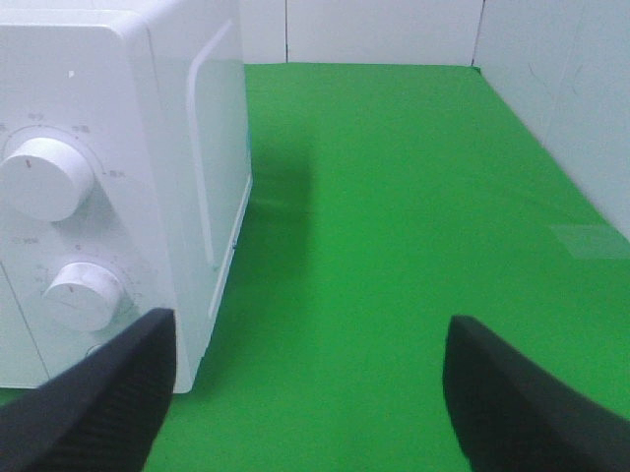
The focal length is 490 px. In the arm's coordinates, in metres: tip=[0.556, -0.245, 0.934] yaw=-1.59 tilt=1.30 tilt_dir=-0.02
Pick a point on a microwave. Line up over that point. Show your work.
Microwave: at (118, 147)
Where the gripper would land: below the image
Offset right in the image ~ -0.091 m
Offset up in the image ~ 0.134 m
Image right, in the arm's axes = (cos(yaw), sin(yaw)) = (cos(-1.59), sin(-1.59)) = (-0.019, -1.000)
Image up, in the arm's axes = (-sin(yaw), cos(yaw)) = (1.000, -0.019)
Move = offset right * image right + offset up * image up = -0.091 * (-0.019, -1.000) + 0.134 * (1.000, -0.019) = (0.136, 0.088) m
Target = tip + move = (0.556, -0.245) + (0.136, 0.088) = (0.692, -0.157) m
Length of the move = sqrt(0.136**2 + 0.088**2) = 0.162 m
Lined up to begin with (within 0.02 m)? 0.162 >= 0.02, so no
